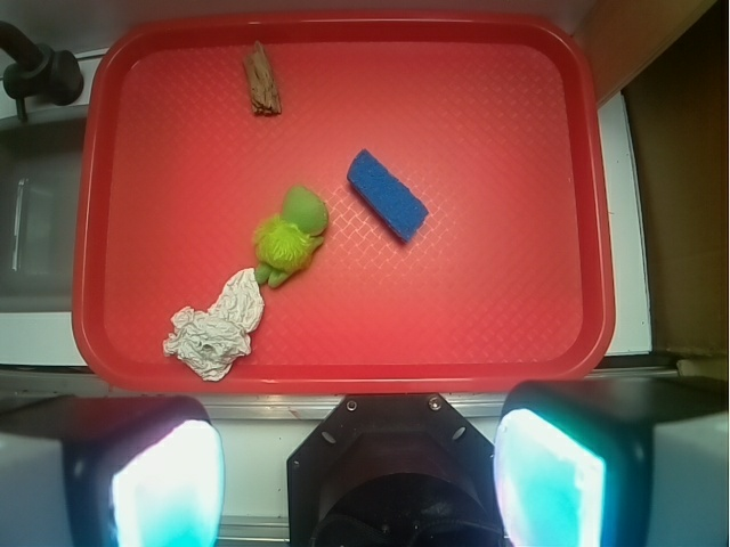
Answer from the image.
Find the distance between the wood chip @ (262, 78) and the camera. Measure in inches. 11.9 in
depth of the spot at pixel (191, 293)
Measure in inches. 11.5 in
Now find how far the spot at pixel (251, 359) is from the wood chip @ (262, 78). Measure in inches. 9.0 in
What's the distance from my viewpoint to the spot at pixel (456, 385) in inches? 10.7 in
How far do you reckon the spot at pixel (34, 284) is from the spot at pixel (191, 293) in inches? 5.8 in
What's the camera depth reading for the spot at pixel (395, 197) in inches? 11.3 in
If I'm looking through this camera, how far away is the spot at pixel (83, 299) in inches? 11.0 in
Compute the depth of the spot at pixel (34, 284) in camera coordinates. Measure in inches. 12.0 in
